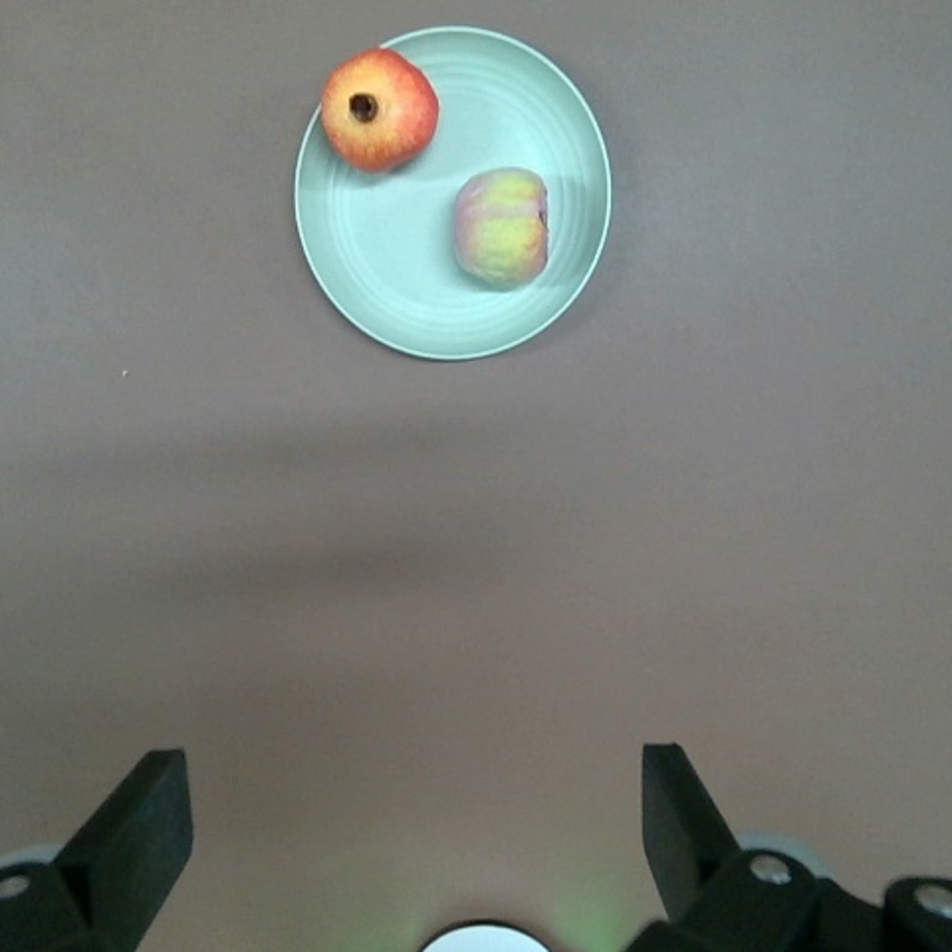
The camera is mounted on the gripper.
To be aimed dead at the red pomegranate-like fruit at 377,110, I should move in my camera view up.
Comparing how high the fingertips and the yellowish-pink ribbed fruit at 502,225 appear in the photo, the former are lower.
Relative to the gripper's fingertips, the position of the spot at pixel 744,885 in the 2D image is lower.
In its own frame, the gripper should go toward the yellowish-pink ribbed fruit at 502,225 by 0.04 m right and 0.19 m up.
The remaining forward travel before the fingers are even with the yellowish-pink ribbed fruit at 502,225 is 0.36 m.
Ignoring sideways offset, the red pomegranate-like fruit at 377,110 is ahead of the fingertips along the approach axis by 0.34 m.
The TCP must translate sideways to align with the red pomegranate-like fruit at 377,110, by 0.04 m left.
